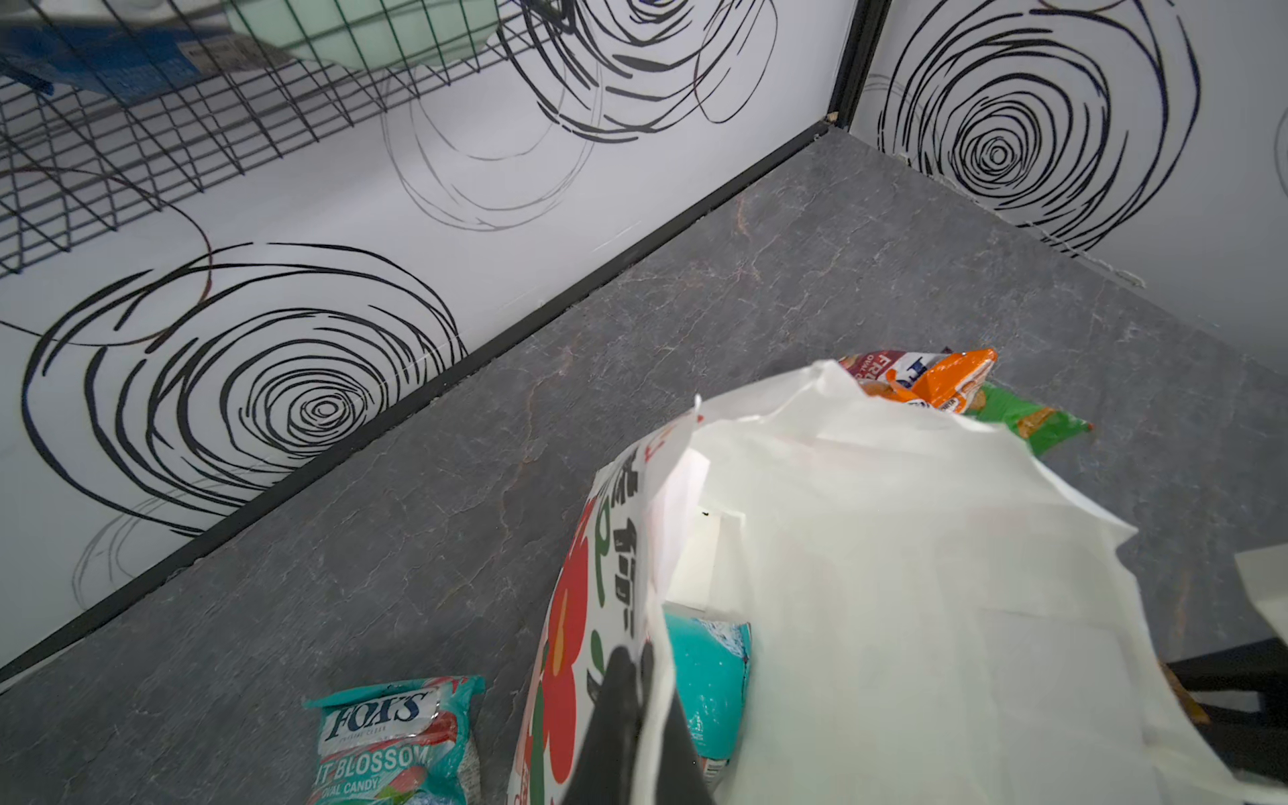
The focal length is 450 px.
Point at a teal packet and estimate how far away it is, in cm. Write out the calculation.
Pixel: (396, 747)
Opposite edges: (318, 740), (471, 740)
Size in pixels = 471 - 318 = 153 px
Actual size: about 10.4 cm
Depth = focal length * actual size / size in pixels = 450 * 10.4 / 153 = 30.6 cm
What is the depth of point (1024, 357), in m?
0.446
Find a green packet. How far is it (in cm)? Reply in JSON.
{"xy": [1044, 426], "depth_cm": 34.8}
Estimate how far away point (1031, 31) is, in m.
0.475
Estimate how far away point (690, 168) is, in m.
0.556
